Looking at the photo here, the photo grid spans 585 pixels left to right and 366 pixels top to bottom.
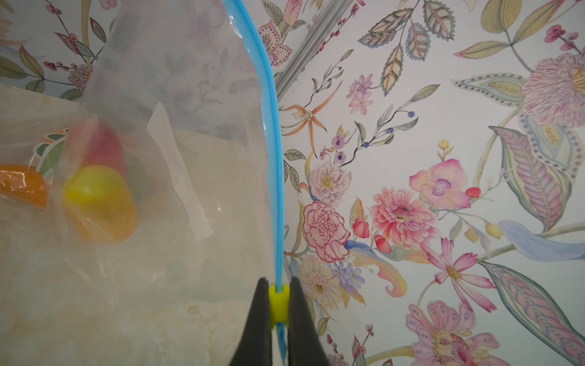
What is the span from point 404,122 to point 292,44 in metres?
0.37

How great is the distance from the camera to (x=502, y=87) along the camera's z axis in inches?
12.88

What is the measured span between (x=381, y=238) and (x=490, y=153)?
0.757 ft

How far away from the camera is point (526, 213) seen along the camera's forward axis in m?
0.30

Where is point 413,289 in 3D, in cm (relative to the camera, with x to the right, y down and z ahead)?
(24.6, 20.4, 39.1)

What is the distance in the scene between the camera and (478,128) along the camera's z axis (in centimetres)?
34.3

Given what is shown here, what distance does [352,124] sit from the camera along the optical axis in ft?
1.66

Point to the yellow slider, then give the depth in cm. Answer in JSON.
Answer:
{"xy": [278, 301], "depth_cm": 8.0}

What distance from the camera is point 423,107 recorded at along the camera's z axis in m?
0.40

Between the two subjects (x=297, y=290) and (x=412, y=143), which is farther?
(x=412, y=143)

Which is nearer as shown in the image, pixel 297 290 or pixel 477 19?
pixel 297 290

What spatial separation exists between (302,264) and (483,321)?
372 mm

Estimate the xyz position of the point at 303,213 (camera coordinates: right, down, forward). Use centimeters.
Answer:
(5.2, 10.3, 59.7)

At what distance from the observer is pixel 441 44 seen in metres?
0.39

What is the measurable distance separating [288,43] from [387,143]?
0.38m

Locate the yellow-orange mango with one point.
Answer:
[98,202]

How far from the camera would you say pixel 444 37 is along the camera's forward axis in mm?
387

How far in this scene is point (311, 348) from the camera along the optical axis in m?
0.06

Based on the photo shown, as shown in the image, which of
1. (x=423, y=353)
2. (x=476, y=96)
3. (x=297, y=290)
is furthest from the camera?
(x=423, y=353)
